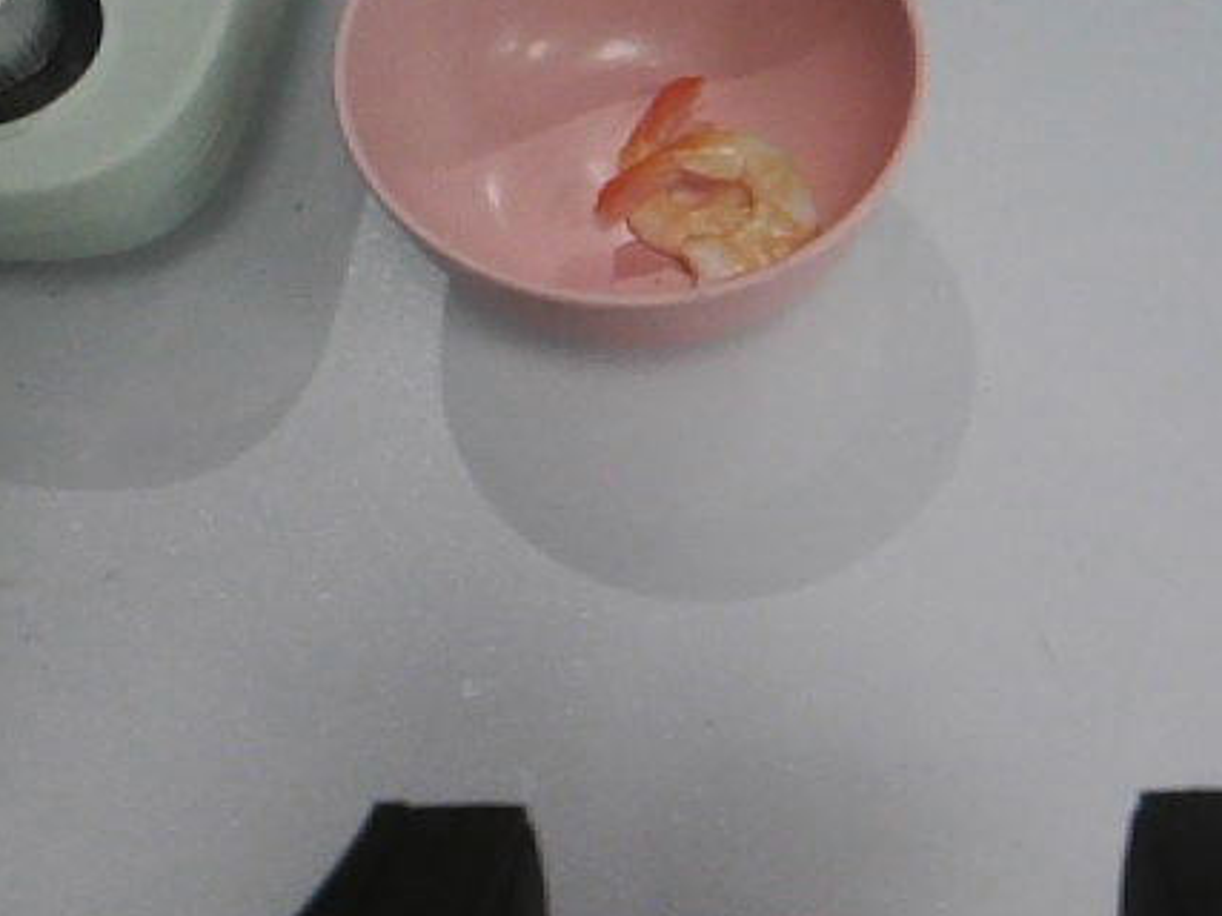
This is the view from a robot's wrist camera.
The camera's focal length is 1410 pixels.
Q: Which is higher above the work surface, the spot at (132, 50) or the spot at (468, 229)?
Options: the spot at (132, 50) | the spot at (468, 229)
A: the spot at (132, 50)
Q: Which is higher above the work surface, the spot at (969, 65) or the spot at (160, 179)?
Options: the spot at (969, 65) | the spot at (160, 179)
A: the spot at (160, 179)
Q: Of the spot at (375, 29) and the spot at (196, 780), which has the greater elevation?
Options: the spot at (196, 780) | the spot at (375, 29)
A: the spot at (375, 29)
